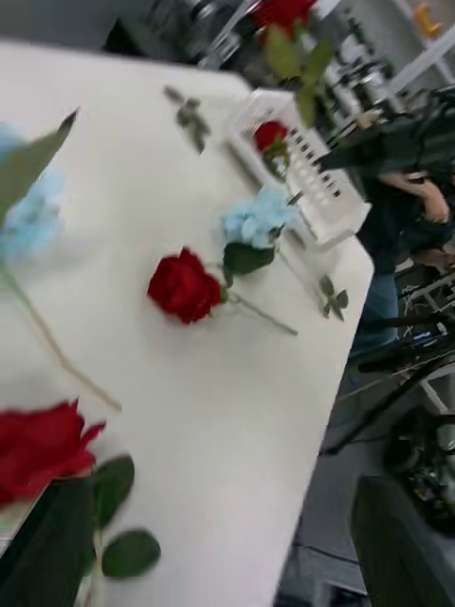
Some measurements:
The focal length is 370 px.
(1) If the camera fired its flash, would the rose at <182, 285> catch less of that light than the bloom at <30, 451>?
Solution: yes
(2) If the rose at <182, 285> and the broad green leaf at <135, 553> were moved into a crowded drawer, which would need the smaller clear patch, the broad green leaf or the rose at <182, 285>?
Solution: the broad green leaf
(3) Because of the broad green leaf, which side of the frame is the risky lane, left or right?
Solution: left
(4) If a robot used the rose at <182, 285>'s position as its estimate of where the bloom is, which way would that estimate be off in the image, left or right?
Solution: right
(5) Cutting a strip off one side of this photo to lose the broad green leaf but keep the bloom, which side should I cut, right or left?
Solution: right
(6) To slide the blue flower at <255, 224> until it touches the rose at <182, 285>, which way, left or right, must the blue flower at <255, 224> be pushed as seen in the image?
Solution: left
